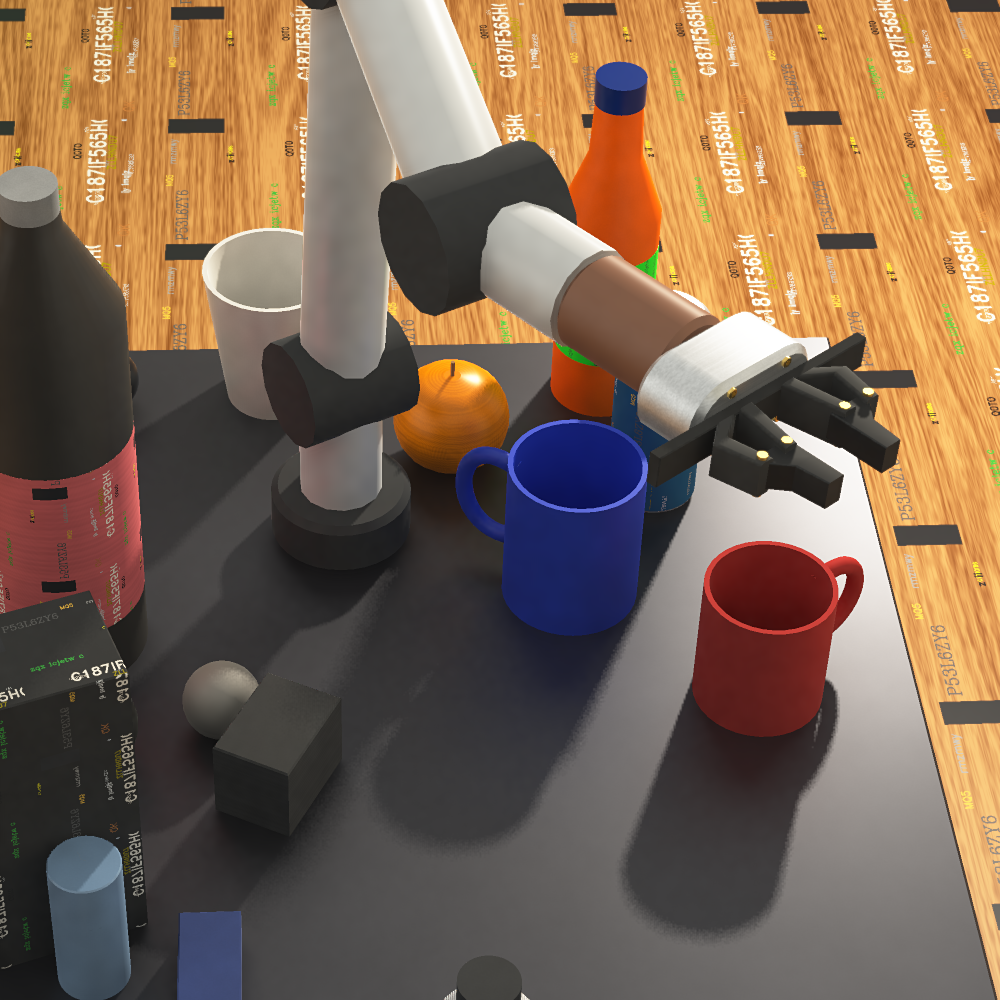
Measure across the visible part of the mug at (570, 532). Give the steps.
Physical size ~ 12.2 cm
Edges: (534, 428), (604, 629)
Size in pixels = sqrt((604 - 534)**2 + (629 - 428)**2) = 213 px
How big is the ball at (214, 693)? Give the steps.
Physical size ~ 4.0 cm
Edges: (192, 725), (236, 664)
Size in pixels = sqrt((236 - 192)**2 + (725 - 664)**2) = 75 px
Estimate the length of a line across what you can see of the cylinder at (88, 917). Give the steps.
Physical size ~ 3.6 cm
Edges: (52, 921), (126, 914)
Size in pixels = sqrt((126 - 52)**2 + (921 - 914)**2) = 74 px
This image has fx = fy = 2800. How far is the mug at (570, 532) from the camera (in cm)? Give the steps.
Distance from the camera = focal length * physical size / size in pixels = 2800 * 12.2 / 213 = 160.4 cm
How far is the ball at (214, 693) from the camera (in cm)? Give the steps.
Distance from the camera = focal length * physical size / size in pixels = 2800 * 4.0 / 75 = 149.3 cm
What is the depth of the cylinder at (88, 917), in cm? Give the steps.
Distance from the camera = focal length * physical size / size in pixels = 2800 * 3.6 / 74 = 136.2 cm
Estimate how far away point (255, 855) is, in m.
1.47
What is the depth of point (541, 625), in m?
1.59
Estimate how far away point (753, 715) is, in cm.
153.1
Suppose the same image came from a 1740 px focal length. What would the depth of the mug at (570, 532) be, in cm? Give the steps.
Distance from the camera = focal length * physical size / size in pixels = 1740 * 12.2 / 213 = 99.7 cm
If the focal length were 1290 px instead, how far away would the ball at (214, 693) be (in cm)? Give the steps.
Distance from the camera = focal length * physical size / size in pixels = 1290 * 4.0 / 75 = 68.8 cm
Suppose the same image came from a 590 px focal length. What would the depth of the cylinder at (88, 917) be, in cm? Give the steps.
Distance from the camera = focal length * physical size / size in pixels = 590 * 3.6 / 74 = 28.7 cm
